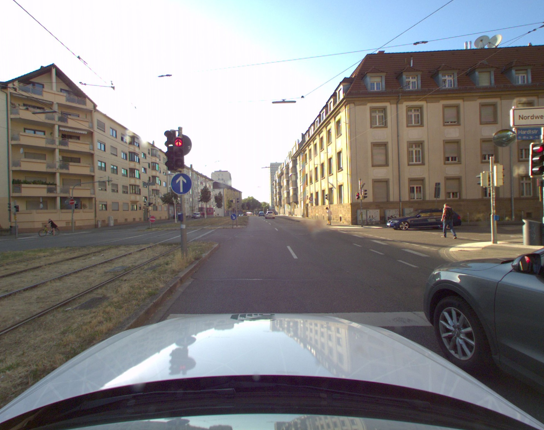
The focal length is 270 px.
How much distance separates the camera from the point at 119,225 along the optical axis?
39.2m

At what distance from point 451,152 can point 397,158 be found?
5103 mm

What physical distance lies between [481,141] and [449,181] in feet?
14.6

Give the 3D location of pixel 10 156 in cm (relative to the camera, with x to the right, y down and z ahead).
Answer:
(-2798, -616, 2652)

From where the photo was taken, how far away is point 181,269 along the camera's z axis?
645 centimetres

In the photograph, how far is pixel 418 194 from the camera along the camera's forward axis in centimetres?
2645

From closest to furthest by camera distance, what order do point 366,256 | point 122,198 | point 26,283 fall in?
point 26,283 < point 366,256 < point 122,198

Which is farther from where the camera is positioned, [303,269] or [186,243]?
[186,243]

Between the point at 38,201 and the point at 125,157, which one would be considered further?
the point at 125,157

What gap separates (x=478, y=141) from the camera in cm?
2628

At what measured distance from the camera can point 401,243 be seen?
1218 centimetres

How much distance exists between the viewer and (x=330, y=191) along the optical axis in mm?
32312

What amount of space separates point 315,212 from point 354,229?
1862 cm

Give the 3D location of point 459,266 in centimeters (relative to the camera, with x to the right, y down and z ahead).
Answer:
(185, 50, 288)

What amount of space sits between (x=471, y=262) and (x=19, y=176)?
39756 millimetres

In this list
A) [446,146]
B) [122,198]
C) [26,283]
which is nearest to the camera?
[26,283]

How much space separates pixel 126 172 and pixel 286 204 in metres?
39.3

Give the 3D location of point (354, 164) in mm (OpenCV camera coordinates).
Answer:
(7507, -4609, 25702)

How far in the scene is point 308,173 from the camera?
139ft

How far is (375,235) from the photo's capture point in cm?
1590

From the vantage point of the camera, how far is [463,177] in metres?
26.3

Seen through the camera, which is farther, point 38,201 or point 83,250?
point 38,201

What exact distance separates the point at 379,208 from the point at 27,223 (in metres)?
36.6
